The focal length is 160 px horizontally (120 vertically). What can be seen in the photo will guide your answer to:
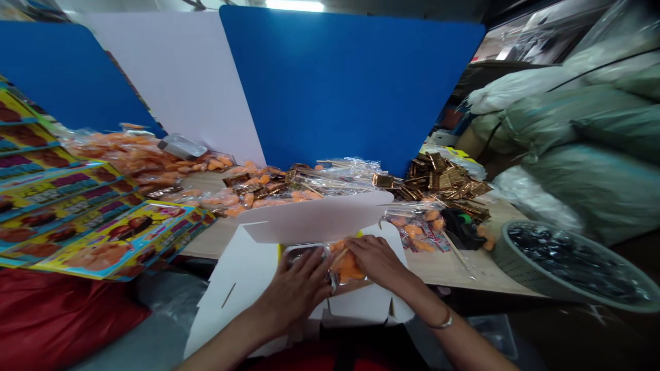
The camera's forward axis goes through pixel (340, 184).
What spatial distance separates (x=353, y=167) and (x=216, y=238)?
0.516m

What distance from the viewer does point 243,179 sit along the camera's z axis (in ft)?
2.135

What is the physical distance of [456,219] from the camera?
0.493m

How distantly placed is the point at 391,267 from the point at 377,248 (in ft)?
0.160

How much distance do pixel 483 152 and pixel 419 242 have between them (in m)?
1.281

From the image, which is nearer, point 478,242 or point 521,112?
point 478,242

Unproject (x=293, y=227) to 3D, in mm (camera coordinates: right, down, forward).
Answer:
(-93, 113, 324)

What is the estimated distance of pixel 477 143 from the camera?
125.0 cm

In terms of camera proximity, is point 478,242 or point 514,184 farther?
point 514,184

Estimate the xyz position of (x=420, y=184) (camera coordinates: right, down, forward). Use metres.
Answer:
(0.302, 0.000, 0.610)

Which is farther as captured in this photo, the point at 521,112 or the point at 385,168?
the point at 521,112

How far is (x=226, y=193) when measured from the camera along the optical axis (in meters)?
0.543

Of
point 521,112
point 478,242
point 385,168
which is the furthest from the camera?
point 521,112

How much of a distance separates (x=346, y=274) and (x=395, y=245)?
169mm

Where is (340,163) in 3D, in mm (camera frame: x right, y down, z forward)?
(2, -115, 646)

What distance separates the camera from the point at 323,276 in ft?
0.920

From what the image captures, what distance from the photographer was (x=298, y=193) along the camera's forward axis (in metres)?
0.564

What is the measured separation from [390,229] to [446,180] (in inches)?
14.06

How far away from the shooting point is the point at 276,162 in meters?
0.654

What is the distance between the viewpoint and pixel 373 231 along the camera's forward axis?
46.5 centimetres

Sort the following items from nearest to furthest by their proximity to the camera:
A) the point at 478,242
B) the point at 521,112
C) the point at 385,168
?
the point at 478,242 → the point at 385,168 → the point at 521,112

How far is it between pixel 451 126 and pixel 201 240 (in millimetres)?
2161

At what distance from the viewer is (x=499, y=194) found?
65.2 cm
